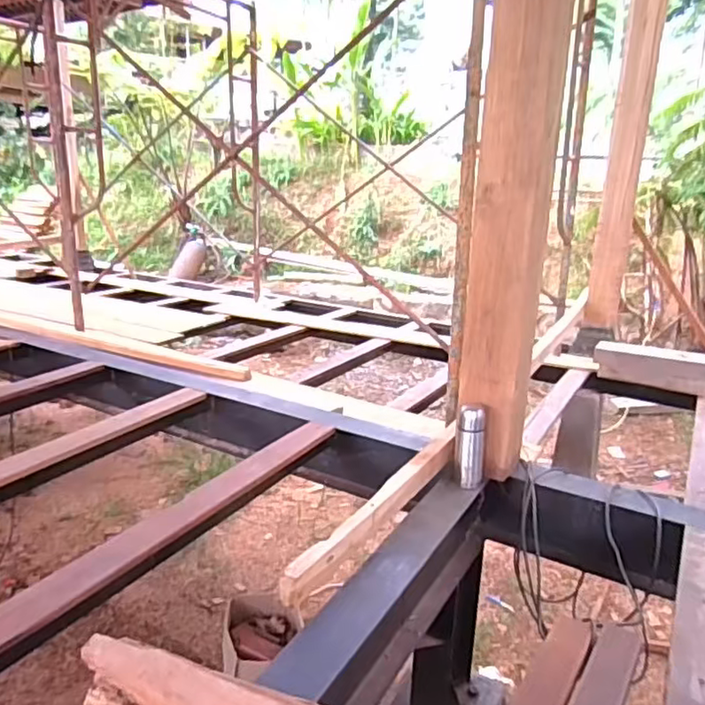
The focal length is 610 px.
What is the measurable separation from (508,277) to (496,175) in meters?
0.236

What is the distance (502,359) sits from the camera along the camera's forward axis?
1486 mm

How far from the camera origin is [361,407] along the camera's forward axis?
2333 mm

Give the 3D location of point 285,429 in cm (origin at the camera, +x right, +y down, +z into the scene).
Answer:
(-22.5, 25.7, 206.1)

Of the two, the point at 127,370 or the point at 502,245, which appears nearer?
the point at 502,245

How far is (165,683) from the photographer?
2.323ft

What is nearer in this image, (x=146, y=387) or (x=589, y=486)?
(x=589, y=486)

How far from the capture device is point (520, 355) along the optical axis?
57.12 inches

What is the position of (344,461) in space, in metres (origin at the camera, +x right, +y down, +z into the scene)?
(-0.024, 0.346, 1.939)

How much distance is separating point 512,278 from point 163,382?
158.1cm

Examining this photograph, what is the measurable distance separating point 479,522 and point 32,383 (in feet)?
5.750

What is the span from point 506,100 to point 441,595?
1.147 metres

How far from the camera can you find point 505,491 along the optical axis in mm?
1644

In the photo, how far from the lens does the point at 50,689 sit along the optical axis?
2.083m

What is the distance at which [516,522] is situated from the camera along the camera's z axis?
1.627m

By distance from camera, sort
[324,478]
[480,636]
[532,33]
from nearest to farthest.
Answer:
[532,33], [324,478], [480,636]

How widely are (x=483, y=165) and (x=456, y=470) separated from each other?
747 millimetres

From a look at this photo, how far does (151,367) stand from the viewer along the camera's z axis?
2.658m

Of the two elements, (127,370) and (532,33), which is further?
(127,370)

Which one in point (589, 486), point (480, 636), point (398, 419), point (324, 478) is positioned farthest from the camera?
point (480, 636)

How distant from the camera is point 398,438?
6.131ft

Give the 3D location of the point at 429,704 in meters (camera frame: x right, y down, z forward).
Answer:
(0.209, 0.960, 1.673)

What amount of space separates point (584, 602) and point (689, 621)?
5.466ft
